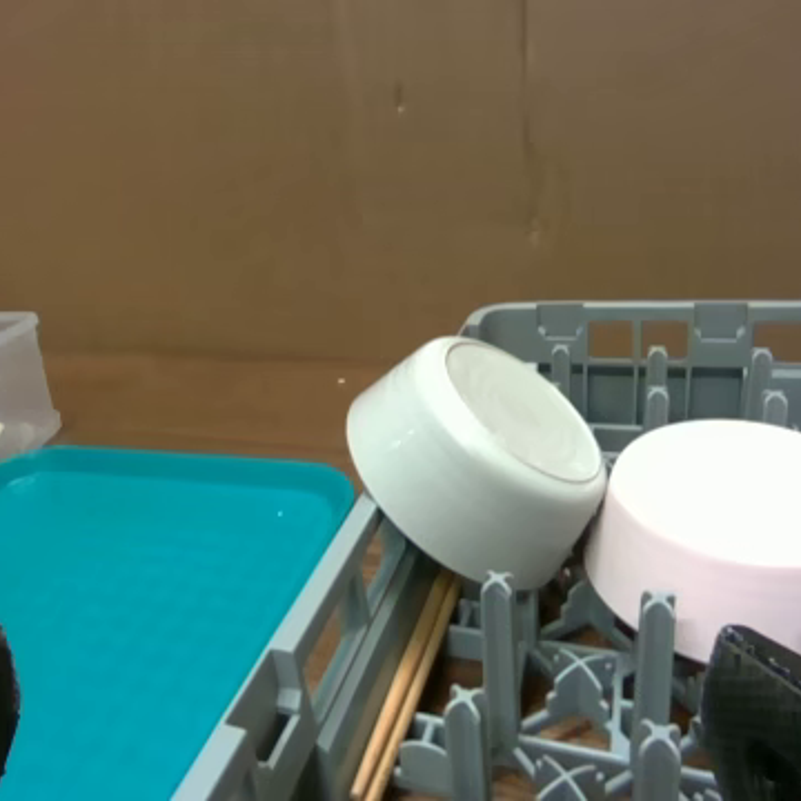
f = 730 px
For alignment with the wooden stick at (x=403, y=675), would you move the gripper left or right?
right

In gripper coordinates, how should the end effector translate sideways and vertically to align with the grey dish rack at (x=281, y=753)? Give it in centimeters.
left 2.2cm and down 11.0cm

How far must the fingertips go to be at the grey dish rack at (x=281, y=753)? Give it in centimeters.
13.5cm

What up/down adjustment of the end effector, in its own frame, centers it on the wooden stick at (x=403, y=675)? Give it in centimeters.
down 15.1cm

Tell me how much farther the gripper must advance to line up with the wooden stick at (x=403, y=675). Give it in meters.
0.146m

